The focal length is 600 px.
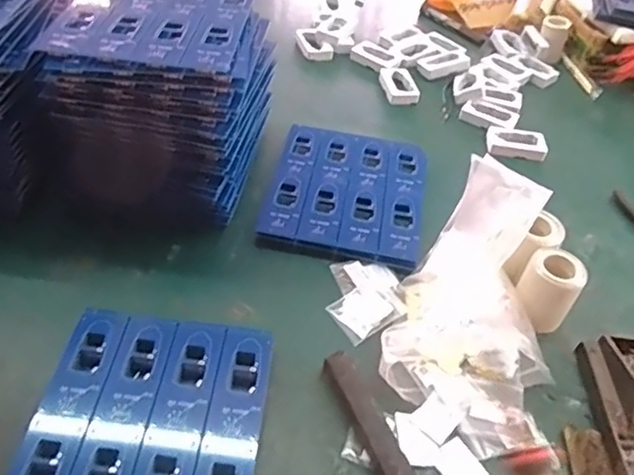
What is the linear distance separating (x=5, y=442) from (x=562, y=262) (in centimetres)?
46.9

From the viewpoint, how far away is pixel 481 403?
0.50m

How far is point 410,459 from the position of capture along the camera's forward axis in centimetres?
46.4

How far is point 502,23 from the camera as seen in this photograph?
3.171 feet

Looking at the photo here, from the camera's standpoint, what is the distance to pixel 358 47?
879 millimetres

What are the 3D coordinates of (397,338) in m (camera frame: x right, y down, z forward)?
(0.066, 0.081, 0.501)

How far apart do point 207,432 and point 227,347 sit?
7.1 cm

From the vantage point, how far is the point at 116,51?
19.06 inches

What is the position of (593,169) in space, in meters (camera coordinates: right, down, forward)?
(0.345, -0.089, 0.750)

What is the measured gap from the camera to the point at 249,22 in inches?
22.32

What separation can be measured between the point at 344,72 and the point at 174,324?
49.7cm

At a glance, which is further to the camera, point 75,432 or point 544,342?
point 544,342

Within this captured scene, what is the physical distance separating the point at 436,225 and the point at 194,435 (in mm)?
318

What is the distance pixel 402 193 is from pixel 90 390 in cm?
36.4

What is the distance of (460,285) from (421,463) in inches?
6.42

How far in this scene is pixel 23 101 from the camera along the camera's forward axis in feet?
1.72

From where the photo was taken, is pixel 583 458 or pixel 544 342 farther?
pixel 544 342

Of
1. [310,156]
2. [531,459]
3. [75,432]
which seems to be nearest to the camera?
[531,459]

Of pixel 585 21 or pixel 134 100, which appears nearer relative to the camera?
pixel 134 100

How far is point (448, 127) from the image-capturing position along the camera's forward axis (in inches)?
30.67

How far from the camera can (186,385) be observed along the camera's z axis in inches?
18.58

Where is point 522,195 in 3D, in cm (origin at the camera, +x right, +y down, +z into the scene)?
(17.8, -3.9, 52.1)

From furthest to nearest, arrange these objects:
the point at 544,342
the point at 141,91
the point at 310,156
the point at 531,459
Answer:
the point at 310,156, the point at 544,342, the point at 141,91, the point at 531,459
